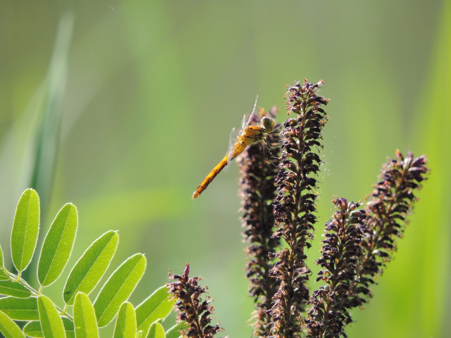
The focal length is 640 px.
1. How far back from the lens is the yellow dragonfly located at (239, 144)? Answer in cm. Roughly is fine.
It's 25 cm away.
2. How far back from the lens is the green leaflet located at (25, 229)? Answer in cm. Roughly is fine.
It's 20 cm away.
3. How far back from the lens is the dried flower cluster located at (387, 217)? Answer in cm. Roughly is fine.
It's 21 cm away.
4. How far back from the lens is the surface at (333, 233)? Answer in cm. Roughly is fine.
It's 19 cm away.
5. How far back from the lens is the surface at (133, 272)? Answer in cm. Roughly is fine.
It's 20 cm away.
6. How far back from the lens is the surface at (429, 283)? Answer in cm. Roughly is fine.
It's 35 cm away.
